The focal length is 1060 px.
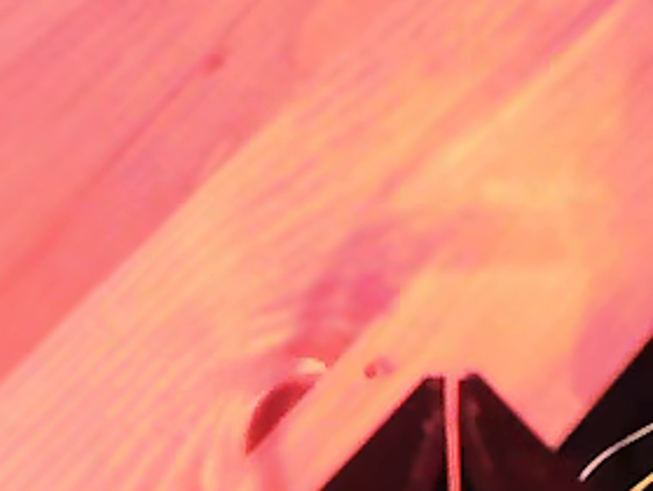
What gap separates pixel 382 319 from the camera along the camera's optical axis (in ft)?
0.689

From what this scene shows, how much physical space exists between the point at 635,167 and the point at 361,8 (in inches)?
2.62

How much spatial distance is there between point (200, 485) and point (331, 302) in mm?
42

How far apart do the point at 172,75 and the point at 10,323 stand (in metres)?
0.058

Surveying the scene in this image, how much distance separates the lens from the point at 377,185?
8.46 inches

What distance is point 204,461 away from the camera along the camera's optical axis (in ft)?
0.676

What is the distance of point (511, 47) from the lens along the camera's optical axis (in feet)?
0.721

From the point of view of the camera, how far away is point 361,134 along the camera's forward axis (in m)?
0.217

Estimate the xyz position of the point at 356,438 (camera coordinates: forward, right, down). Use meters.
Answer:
(0.206, 0.006, 0.037)

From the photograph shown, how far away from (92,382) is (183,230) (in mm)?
34

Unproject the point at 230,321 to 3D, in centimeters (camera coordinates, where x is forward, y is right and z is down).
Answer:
(21.1, -1.9, 1.5)

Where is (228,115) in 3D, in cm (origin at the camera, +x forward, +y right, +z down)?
(21.8, -2.0, -2.7)

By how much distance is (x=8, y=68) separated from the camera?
22.1cm

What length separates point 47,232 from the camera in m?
0.214

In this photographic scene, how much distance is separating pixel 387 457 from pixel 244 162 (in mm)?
116

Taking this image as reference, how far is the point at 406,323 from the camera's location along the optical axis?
0.210 m

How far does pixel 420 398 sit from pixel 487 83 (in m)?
0.109

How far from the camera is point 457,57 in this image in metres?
0.219
